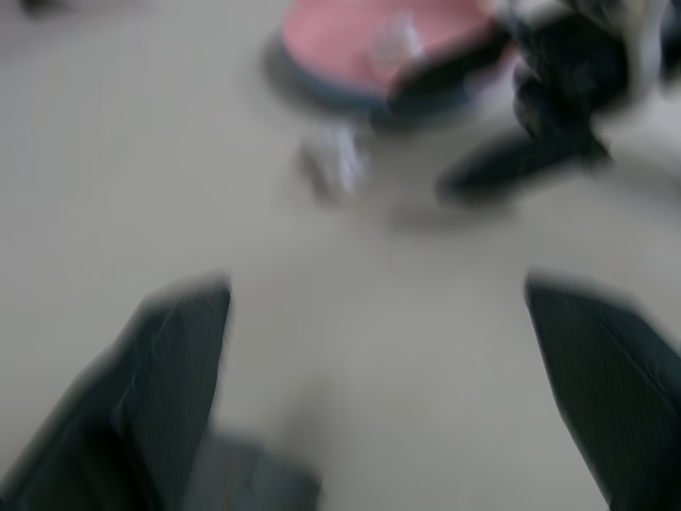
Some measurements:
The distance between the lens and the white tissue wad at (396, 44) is 32 cm.
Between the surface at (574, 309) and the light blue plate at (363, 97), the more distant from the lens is the light blue plate at (363, 97).
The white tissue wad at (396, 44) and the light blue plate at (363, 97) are 6 cm apart.
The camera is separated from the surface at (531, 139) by 20 cm.
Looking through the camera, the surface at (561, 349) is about 9 cm away.
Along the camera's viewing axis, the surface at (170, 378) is 7 cm out.
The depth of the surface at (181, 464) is 7 cm.
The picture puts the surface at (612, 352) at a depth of 7 cm.
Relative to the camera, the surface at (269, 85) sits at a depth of 33 cm.
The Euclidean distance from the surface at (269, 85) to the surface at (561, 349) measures 31 cm.
